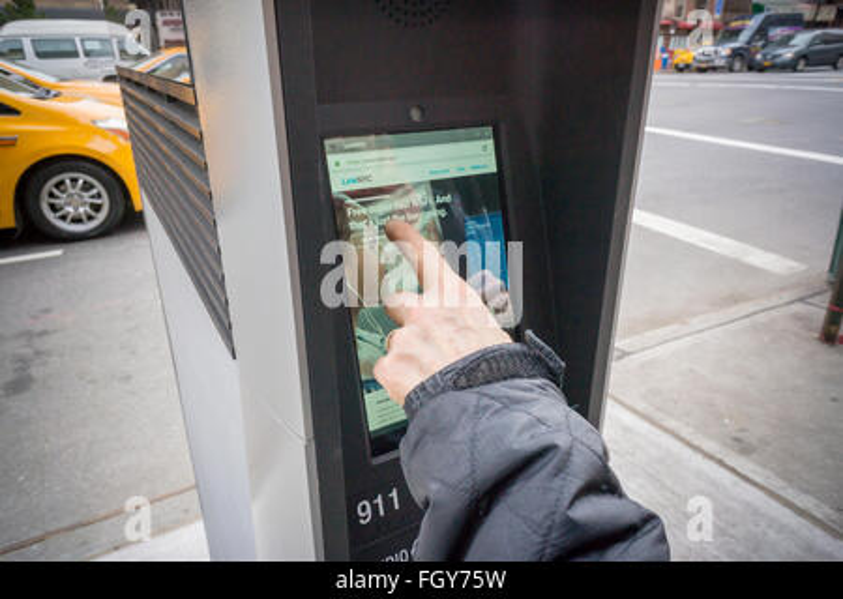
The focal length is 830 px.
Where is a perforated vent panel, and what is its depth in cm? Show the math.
Location: (178, 180)
Opposite edges: (145, 75), (231, 352)
Size in pixels = √((231 − 145)² + (352 − 75)²) = 290 px
Actual size ≈ 28.2 cm
Depth = focal length × actual size / size in pixels = 830 × 28.2 / 290 = 80.7 cm
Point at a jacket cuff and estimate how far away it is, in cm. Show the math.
Location: (489, 369)
Opposite edges: (407, 395), (555, 354)
Size in pixels = √((555 − 407)² + (395 − 354)²) = 154 px
Actual size ≈ 9.9 cm
Depth = focal length × actual size / size in pixels = 830 × 9.9 / 154 = 53.4 cm
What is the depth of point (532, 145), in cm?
74.2
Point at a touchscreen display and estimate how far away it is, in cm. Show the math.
Location: (426, 203)
Opposite edges: (373, 453), (433, 131)
Size in pixels = √((433 − 373)² + (453 − 131)²) = 328 px
Actual size ≈ 26.3 cm
Depth = focal length × actual size / size in pixels = 830 × 26.3 / 328 = 66.6 cm
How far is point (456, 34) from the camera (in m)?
0.67
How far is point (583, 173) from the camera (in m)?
0.72
